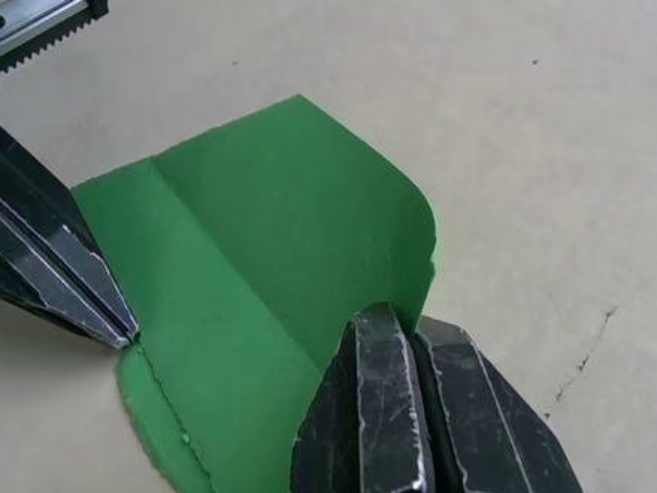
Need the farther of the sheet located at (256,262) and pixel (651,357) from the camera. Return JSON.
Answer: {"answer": "sheet located at (256,262)"}
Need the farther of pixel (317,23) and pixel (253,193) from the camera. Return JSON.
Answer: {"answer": "pixel (317,23)"}
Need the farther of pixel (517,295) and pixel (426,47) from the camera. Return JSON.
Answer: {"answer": "pixel (426,47)"}
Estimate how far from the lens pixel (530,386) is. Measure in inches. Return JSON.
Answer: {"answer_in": 4.3}
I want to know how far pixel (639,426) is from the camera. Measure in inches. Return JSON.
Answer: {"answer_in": 3.9}
